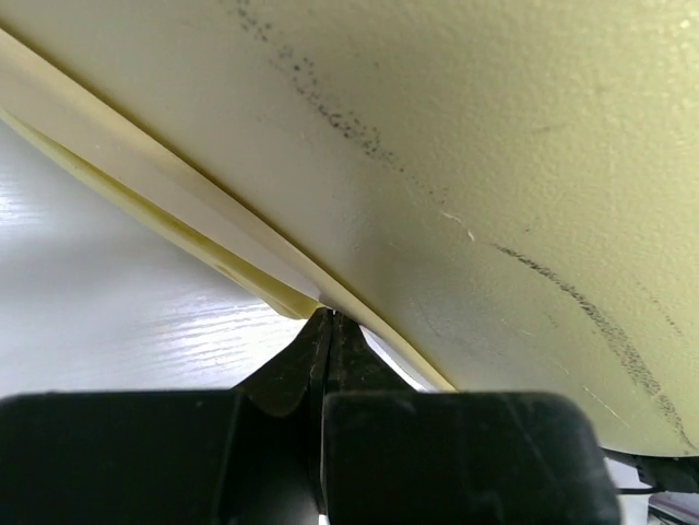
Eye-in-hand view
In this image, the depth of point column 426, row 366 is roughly 13 cm.
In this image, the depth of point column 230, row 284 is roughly 24 cm.
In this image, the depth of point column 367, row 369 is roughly 9 cm.
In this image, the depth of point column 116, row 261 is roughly 20 cm.
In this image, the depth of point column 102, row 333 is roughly 20 cm.
